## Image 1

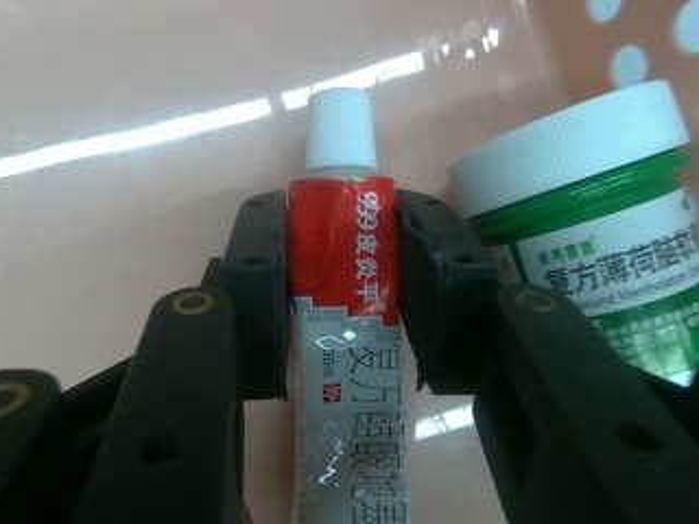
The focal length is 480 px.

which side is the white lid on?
Right
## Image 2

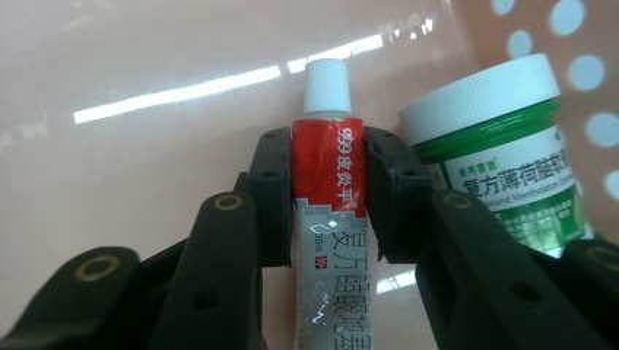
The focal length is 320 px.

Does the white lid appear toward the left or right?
Right
